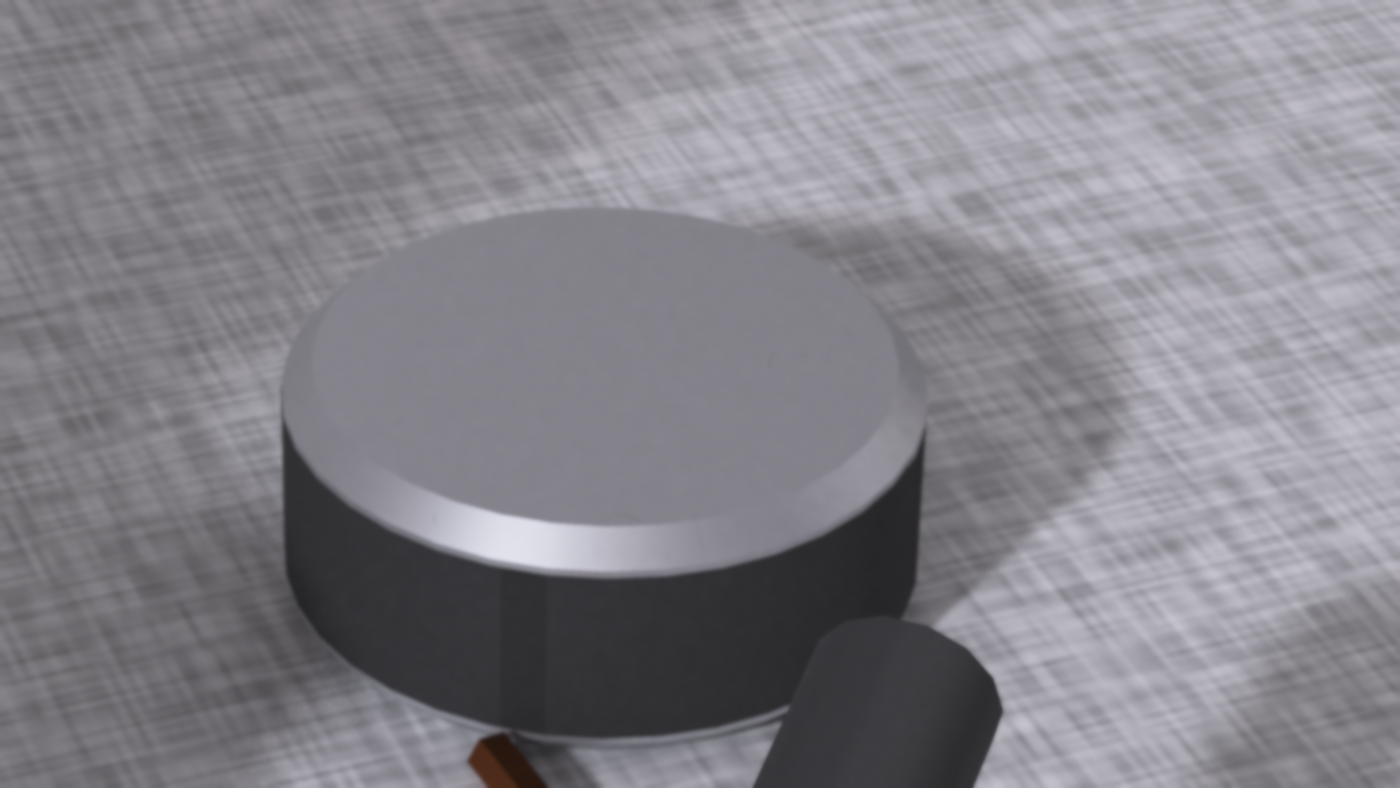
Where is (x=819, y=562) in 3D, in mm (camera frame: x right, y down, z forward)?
(15, 21, 626)

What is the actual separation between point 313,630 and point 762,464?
0.07m

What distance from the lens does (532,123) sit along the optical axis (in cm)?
76.8

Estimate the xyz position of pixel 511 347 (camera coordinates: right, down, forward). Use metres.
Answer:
(-0.025, -0.006, 0.650)

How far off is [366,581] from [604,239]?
0.225ft

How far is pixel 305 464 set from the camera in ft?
2.08

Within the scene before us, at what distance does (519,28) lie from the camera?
2.602 feet

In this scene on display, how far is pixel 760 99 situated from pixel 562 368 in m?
0.14

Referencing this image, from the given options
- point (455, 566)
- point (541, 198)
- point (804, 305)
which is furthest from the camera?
point (541, 198)

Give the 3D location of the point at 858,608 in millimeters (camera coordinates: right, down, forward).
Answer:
(20, 28, 638)

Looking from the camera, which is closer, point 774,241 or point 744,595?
point 744,595

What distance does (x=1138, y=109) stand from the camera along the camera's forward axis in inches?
30.60

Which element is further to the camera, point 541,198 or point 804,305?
point 541,198

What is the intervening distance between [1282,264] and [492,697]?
169 mm

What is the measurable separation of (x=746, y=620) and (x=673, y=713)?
0.02m

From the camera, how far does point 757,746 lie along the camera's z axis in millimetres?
637

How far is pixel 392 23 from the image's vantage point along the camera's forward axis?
79.3 cm

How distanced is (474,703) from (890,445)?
63mm

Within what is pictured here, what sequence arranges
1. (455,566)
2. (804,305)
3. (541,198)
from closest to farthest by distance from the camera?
1. (455,566)
2. (804,305)
3. (541,198)

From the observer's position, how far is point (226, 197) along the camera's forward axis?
2.450 feet

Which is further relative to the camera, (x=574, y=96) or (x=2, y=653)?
(x=574, y=96)

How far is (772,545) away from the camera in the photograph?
620 mm

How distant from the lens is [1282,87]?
784mm
